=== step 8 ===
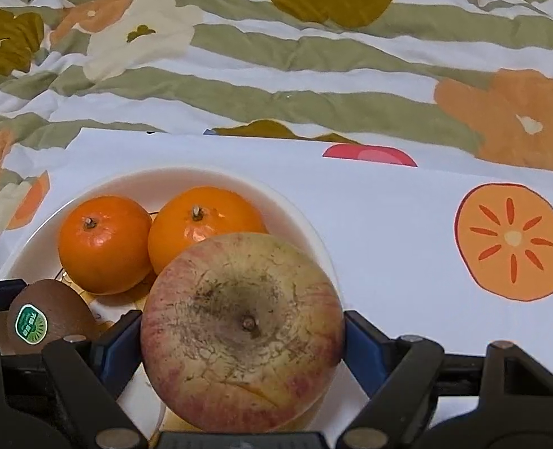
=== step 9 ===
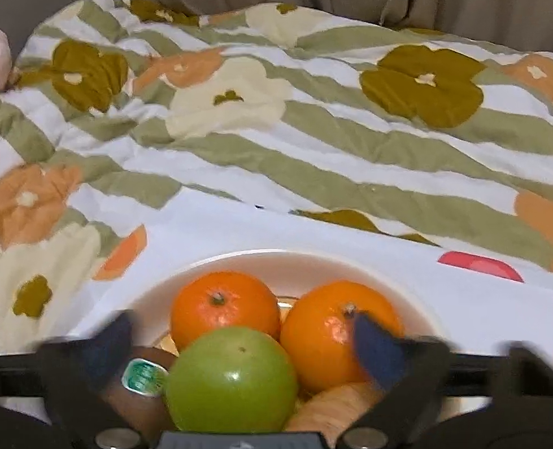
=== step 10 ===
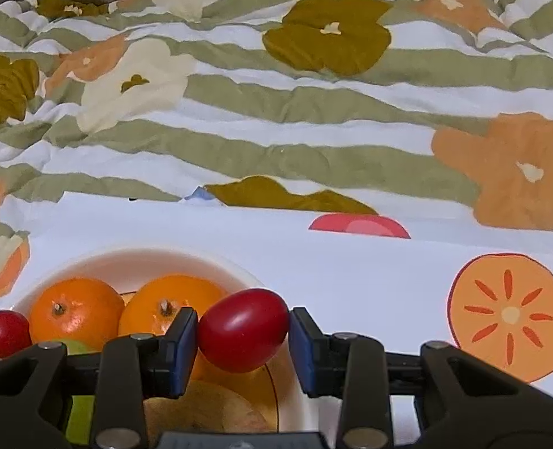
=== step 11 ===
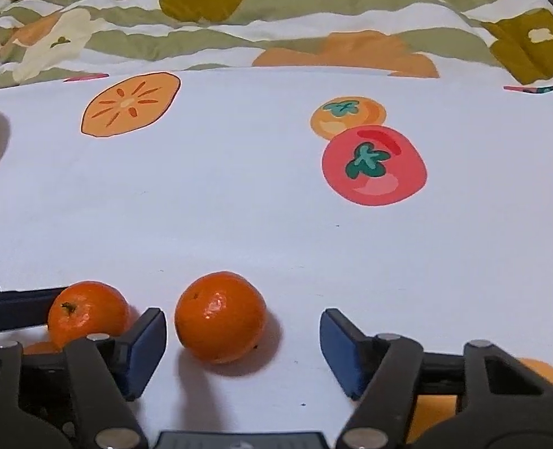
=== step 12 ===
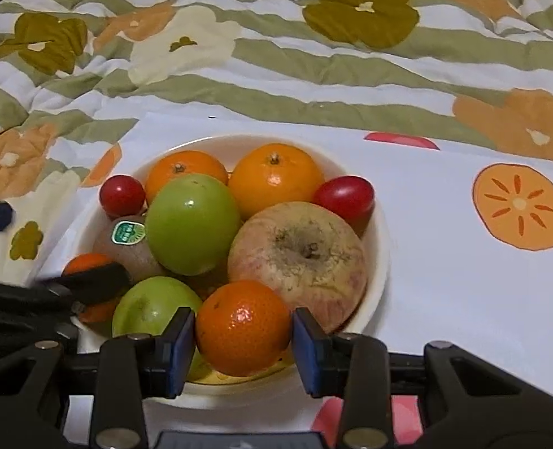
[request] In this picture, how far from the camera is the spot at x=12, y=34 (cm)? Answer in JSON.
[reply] {"result_cm": 88.5}
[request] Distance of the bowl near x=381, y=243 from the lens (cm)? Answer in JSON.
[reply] {"result_cm": 23.4}
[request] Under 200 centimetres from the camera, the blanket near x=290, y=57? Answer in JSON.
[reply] {"result": true}
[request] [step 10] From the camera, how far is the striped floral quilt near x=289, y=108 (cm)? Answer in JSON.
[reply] {"result_cm": 66.2}
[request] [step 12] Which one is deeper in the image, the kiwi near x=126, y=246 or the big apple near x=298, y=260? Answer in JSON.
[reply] {"result": "kiwi"}
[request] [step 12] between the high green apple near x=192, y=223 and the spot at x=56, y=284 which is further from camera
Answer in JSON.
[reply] {"result": "high green apple near x=192, y=223"}
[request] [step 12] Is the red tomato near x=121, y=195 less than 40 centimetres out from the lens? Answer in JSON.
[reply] {"result": true}
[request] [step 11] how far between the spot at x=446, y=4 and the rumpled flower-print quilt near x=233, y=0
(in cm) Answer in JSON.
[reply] {"result_cm": 42.0}
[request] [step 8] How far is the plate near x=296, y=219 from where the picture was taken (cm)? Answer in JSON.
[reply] {"result_cm": 21.8}
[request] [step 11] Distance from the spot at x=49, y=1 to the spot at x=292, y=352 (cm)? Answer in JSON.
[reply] {"result_cm": 147.0}
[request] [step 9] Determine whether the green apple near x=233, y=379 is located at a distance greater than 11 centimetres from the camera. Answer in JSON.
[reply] {"result": true}
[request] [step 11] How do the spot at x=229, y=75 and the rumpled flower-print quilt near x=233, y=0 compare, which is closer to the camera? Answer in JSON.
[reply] {"result": "spot at x=229, y=75"}
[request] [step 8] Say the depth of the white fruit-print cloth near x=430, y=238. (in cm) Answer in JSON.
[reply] {"result_cm": 24.0}
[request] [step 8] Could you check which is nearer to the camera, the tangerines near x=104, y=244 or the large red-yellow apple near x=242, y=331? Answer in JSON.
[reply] {"result": "large red-yellow apple"}
